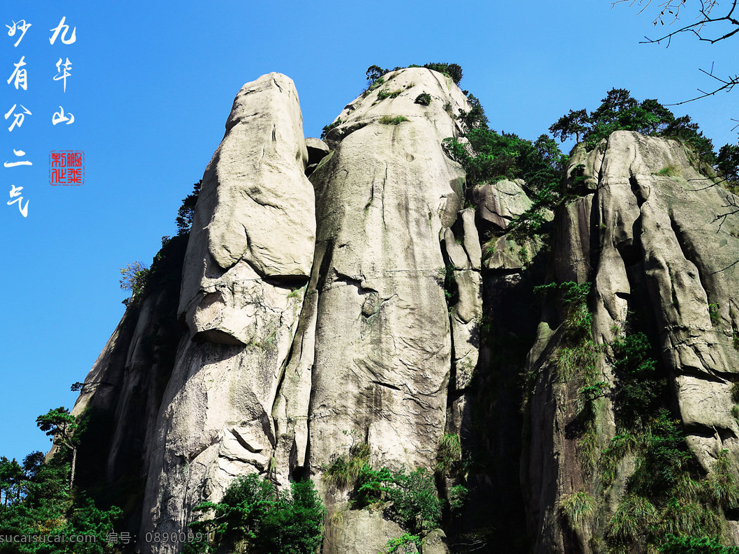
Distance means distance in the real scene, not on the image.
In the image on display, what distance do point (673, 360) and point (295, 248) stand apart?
16.1 meters

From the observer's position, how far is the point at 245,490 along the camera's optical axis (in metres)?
23.2

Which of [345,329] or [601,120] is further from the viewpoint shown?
[601,120]

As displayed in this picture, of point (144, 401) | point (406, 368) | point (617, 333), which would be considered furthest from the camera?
point (144, 401)

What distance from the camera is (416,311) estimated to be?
28932mm

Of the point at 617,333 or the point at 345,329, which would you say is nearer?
the point at 617,333

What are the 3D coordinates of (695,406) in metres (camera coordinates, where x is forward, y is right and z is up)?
(19.77, 9.38, -3.73)

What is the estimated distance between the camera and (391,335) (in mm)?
28093

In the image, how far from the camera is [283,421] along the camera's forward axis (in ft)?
86.8

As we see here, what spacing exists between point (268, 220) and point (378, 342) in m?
7.46

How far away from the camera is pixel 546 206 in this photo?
32.2m

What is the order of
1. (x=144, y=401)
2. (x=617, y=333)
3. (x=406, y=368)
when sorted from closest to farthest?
1. (x=617, y=333)
2. (x=406, y=368)
3. (x=144, y=401)

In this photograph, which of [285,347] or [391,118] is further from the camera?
[391,118]

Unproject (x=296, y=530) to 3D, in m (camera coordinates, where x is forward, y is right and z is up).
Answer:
(21.68, -2.33, -8.13)

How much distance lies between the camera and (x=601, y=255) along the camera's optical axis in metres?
24.6

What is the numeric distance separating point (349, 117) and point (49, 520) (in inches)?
1032

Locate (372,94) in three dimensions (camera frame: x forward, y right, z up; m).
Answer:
(43.02, 0.21, 11.58)

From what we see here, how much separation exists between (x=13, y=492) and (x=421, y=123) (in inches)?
1040

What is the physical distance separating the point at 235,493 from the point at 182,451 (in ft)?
10.1

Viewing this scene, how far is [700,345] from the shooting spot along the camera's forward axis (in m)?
20.8

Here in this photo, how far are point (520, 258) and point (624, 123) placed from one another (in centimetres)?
761

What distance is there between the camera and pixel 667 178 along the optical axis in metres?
26.1

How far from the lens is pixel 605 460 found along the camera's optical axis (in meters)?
19.9
